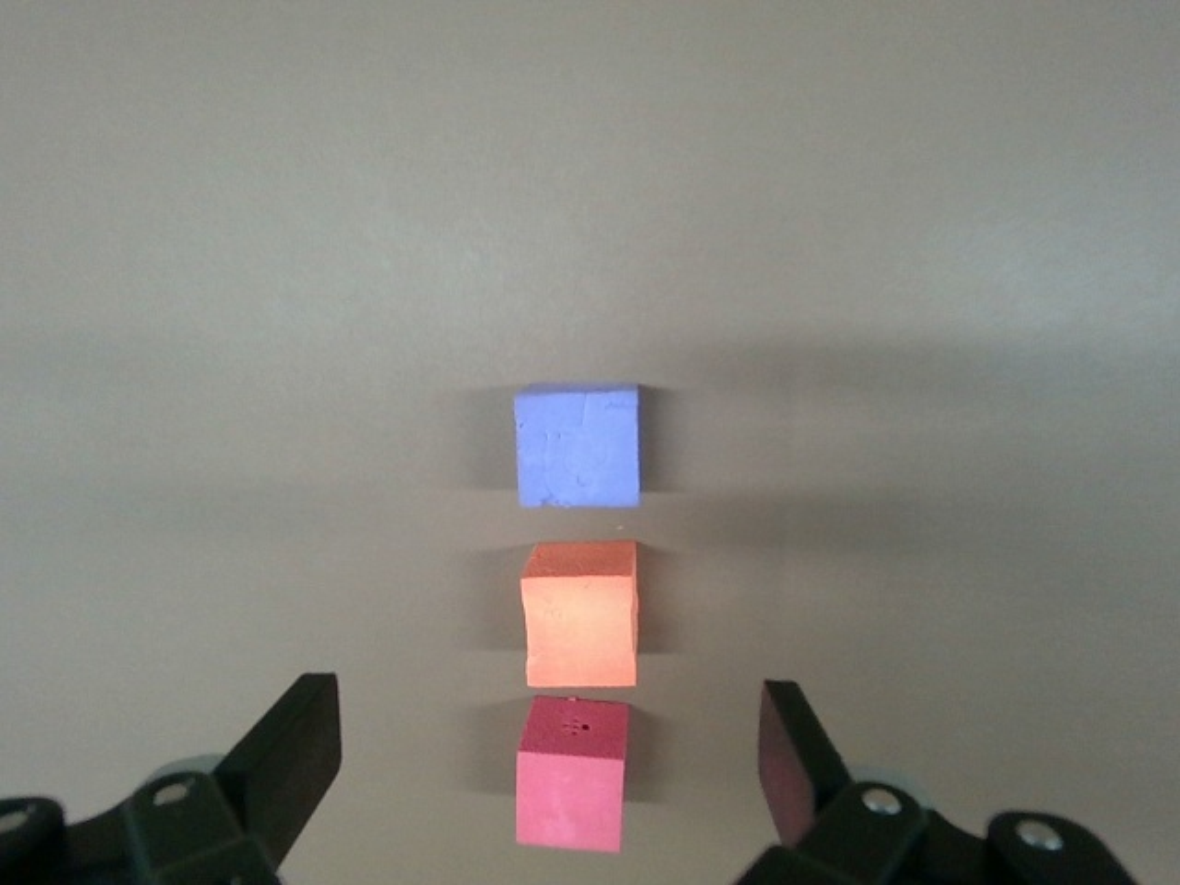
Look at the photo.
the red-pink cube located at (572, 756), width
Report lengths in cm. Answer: 6.0 cm.
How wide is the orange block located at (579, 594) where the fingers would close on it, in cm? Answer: 5.9 cm.
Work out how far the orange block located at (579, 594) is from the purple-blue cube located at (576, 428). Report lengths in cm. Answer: 8.9 cm.
